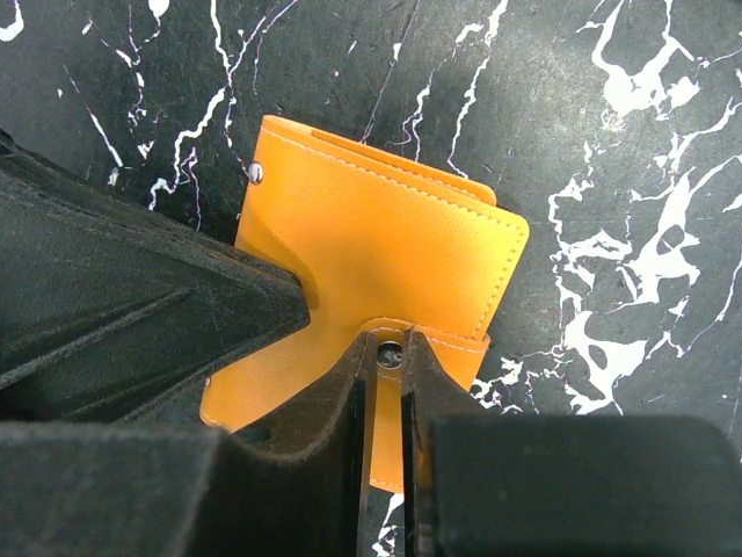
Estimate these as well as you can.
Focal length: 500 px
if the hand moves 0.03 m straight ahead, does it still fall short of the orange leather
Nope.
